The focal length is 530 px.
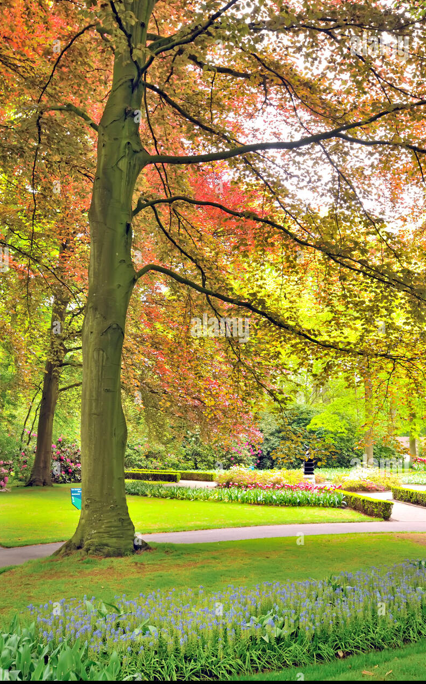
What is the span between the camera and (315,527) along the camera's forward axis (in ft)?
43.3

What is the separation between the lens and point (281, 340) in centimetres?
1000

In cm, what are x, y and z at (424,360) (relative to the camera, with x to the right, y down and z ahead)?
(360, 31, 907)

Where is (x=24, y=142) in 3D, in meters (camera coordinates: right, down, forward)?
(-3.21, -3.40, 9.20)

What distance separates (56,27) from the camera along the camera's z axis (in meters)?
12.6

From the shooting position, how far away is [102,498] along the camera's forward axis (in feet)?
26.4

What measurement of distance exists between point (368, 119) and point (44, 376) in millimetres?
16003

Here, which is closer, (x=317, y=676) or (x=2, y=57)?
(x=317, y=676)

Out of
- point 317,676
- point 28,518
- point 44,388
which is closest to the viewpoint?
point 317,676

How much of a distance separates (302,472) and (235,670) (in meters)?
19.4

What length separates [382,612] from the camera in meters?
5.15

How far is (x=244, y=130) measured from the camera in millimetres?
15592

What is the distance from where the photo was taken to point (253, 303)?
31.5 ft

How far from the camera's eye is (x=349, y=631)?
4.90 meters

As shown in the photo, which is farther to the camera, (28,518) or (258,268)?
(28,518)

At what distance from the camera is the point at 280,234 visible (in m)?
10.4

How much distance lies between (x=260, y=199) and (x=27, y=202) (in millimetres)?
6124

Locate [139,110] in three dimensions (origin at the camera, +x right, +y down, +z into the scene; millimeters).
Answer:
(-1212, -3824, 8921)

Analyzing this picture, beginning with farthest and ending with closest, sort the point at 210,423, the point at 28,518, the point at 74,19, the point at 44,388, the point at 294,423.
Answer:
the point at 294,423 > the point at 44,388 > the point at 210,423 > the point at 28,518 > the point at 74,19

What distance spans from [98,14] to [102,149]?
123 inches

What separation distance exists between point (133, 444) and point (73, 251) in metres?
14.3

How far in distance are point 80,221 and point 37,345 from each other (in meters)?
4.02

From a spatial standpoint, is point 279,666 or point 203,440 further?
point 203,440
